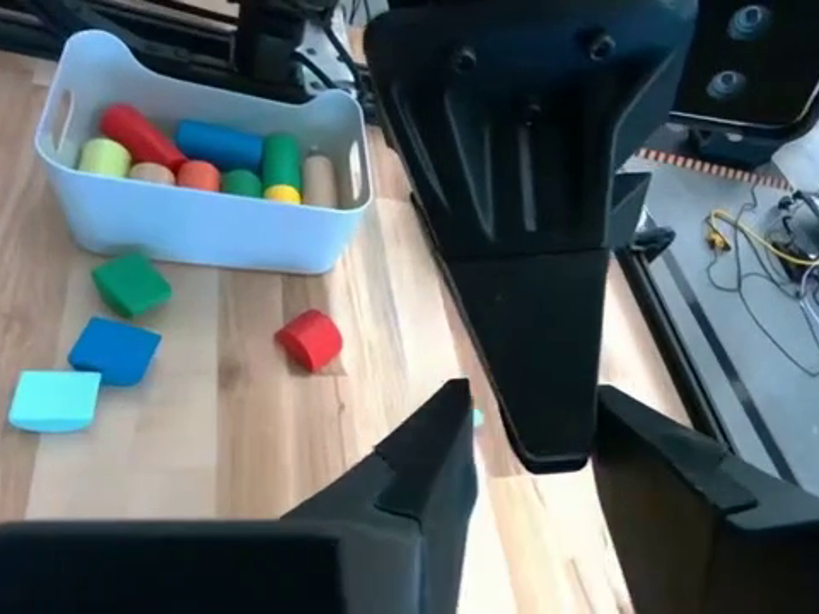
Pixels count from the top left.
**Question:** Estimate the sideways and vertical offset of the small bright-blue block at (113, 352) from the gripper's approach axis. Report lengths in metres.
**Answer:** The in-plane displacement from the gripper axis to the small bright-blue block at (113, 352) amounts to 0.221 metres to the left and 0.078 metres down.

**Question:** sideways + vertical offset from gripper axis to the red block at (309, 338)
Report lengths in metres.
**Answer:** Aligning the claw with the red block at (309, 338) in the gripper's own frame takes 0.125 metres to the left and 0.095 metres down.

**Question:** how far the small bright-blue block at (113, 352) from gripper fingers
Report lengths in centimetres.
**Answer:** About 30.3 centimetres from the small bright-blue block at (113, 352).

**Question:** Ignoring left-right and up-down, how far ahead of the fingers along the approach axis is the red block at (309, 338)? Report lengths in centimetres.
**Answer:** 25.0 centimetres forward.

